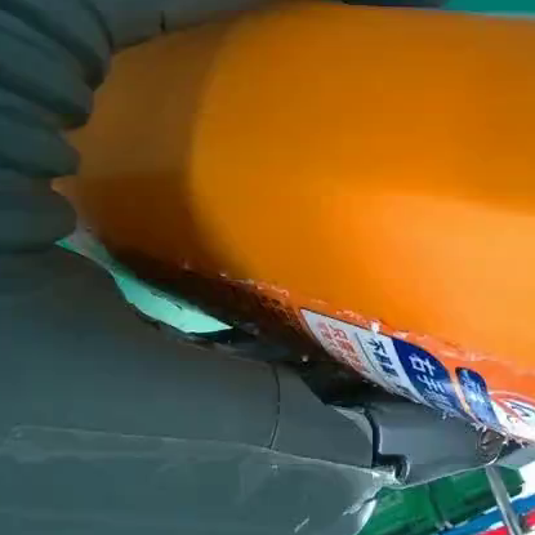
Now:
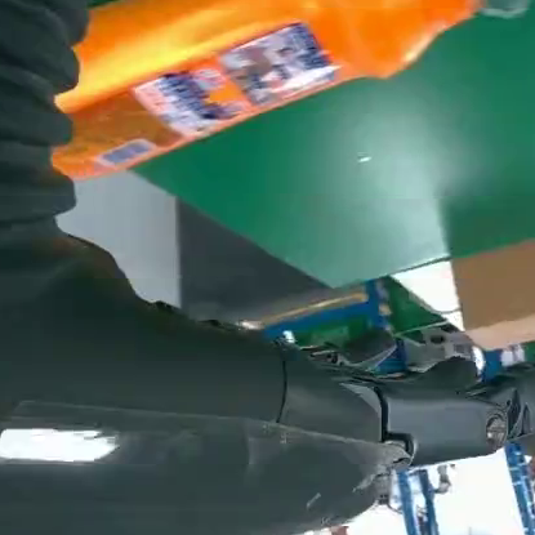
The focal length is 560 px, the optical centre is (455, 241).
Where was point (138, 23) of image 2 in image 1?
out of view
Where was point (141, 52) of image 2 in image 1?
out of view
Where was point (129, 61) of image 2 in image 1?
out of view
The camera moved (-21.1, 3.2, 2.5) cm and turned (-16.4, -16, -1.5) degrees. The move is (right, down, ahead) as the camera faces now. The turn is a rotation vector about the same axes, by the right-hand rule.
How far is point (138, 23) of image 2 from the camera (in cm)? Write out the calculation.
In image 1: out of view, so can't triangulate
Depth ≈ 28.1 cm
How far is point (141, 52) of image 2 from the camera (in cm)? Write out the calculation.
In image 1: out of view, so can't triangulate
Depth ≈ 28.2 cm
